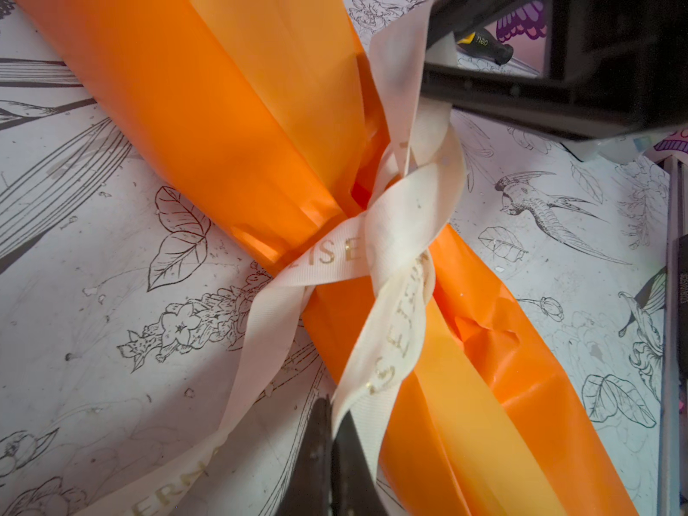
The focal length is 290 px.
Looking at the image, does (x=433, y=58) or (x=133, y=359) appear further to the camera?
(x=133, y=359)

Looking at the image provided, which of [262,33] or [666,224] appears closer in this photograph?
[262,33]

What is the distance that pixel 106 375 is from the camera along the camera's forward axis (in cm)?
12.8

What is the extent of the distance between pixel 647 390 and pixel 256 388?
0.290m

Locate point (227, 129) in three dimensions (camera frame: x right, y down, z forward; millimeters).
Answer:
(-49, -50, 118)

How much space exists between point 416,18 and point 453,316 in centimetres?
12.1

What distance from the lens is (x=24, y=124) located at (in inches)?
6.52

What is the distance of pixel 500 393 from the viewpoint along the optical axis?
5.74 inches

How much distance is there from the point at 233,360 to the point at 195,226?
8.0cm

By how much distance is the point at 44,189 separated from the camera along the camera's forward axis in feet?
0.504

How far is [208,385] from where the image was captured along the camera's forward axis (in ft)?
0.458

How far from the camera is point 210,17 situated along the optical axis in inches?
3.98

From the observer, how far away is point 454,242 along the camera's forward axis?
154 mm

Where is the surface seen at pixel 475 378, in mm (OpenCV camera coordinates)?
(54, 47, 124)

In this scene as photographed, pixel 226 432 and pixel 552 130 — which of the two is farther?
pixel 226 432

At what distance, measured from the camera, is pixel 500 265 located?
0.802 feet

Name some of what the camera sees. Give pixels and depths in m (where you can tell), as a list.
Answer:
- cream ribbon [385, 250]
- orange paper [246, 134]: 0.119 m

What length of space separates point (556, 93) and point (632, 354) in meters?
0.258
